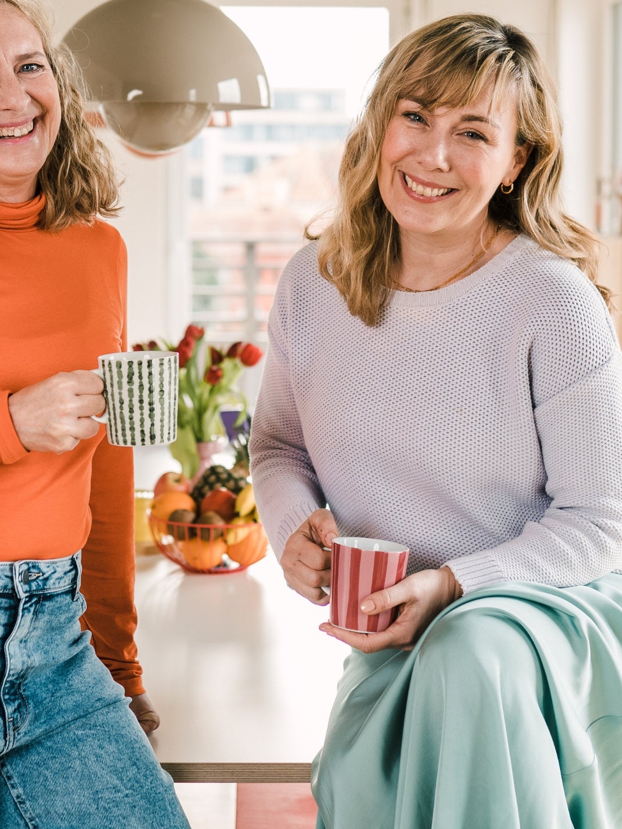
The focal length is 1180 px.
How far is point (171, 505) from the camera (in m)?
2.068
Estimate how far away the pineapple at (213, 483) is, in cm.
210.4
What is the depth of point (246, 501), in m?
2.053
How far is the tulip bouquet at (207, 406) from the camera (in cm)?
229.3
